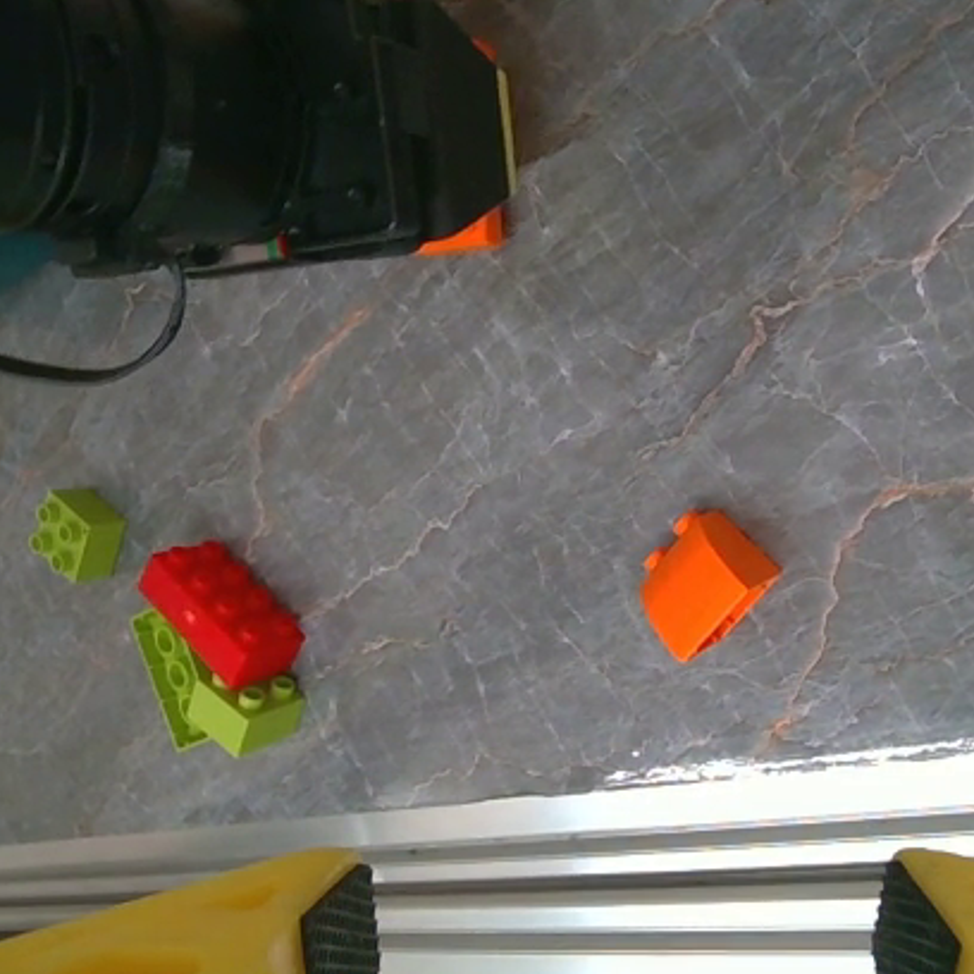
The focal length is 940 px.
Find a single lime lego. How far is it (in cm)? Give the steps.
Position in the image: (79, 533)
Edges: (67, 578), (89, 487)
Size in the image = sqrt((89 - 67)^2 + (578 - 487)^2) = 94 px
Real size: about 4.3 cm
Distance = focal length * real size / size in the image = 940 * 4.3 / 94 = 43.0 cm
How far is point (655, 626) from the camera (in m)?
0.281
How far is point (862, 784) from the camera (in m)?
0.287
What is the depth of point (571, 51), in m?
0.296
